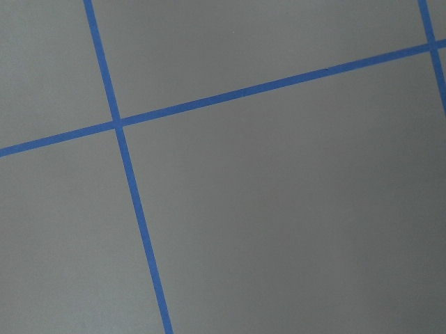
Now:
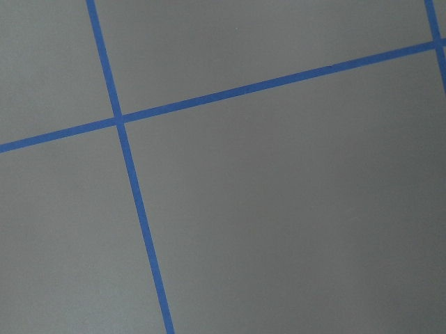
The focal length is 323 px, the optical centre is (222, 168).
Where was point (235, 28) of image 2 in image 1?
[232, 32]
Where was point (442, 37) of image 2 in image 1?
[436, 39]
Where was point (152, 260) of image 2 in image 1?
[151, 263]
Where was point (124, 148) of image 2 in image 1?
[123, 151]
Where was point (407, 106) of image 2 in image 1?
[403, 108]
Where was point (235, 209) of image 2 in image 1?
[233, 211]
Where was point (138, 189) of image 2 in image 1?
[137, 192]
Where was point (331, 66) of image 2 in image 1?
[327, 69]
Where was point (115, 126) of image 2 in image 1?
[113, 130]
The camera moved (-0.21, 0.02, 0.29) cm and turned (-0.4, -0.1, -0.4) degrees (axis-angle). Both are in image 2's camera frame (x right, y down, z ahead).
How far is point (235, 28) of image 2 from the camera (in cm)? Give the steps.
Same point in image 1: (232, 32)
Lens distortion: small
Without the rotation = (232, 32) rotated by (0.4, 0.1, 0.4) degrees = (234, 29)
Shift in x = 234 - 235 = -1 px, too small to triangulate
Depth ≈ 39.2 cm
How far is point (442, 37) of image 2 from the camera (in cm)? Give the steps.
Same point in image 1: (436, 39)
Lens distortion: small
Without the rotation = (436, 39) rotated by (0.4, 0.1, 0.4) degrees = (438, 38)
Shift in x = 438 - 442 = -4 px, too small to triangulate
Depth ≈ 38.7 cm
